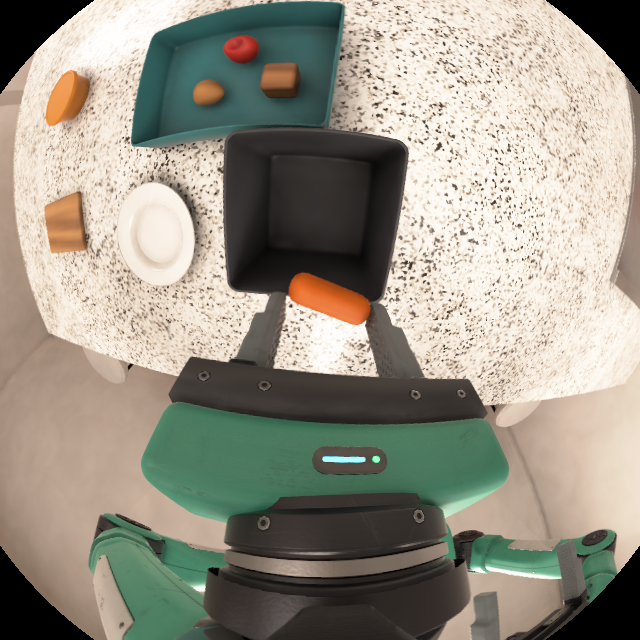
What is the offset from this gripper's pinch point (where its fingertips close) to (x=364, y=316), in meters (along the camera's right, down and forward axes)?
(0.024, 0.005, -0.014)

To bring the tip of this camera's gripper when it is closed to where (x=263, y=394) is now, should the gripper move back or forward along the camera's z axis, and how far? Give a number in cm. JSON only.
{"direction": "back", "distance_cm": 9.7}

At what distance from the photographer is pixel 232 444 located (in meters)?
0.051

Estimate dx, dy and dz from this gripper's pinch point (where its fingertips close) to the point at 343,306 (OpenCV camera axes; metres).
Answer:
(0.010, -0.001, -0.018)

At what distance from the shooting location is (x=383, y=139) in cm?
12.2

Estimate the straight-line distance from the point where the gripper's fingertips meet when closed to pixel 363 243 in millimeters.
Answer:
156

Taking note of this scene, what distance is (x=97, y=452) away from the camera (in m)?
1.035

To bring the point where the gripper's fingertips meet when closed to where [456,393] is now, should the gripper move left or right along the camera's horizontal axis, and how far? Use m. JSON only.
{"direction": "right", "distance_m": 0.046}

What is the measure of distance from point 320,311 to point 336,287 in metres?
0.018

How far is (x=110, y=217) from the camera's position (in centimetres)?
26.3

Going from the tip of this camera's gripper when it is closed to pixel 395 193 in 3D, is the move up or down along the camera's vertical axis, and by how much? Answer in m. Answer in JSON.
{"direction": "up", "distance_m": 0.087}

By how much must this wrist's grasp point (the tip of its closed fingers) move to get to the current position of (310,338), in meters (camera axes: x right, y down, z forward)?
(-0.020, 0.036, 0.207)

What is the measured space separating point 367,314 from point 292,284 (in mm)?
52

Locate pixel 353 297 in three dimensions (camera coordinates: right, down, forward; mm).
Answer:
(21, -14, 148)

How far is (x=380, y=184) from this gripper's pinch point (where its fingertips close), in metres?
0.143

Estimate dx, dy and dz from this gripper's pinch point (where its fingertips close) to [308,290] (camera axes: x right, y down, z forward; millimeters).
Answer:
(-12, -11, -22)

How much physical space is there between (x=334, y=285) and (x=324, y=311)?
0.018m

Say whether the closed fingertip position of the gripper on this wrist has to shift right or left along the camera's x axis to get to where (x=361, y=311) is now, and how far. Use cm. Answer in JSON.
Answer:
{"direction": "right", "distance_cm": 2.1}

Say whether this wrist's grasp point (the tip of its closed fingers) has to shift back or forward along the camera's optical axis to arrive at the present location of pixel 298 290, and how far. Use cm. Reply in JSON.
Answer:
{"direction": "back", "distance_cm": 2.2}

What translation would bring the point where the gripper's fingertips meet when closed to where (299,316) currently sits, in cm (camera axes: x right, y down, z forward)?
(-3.6, 0.2, 18.6)
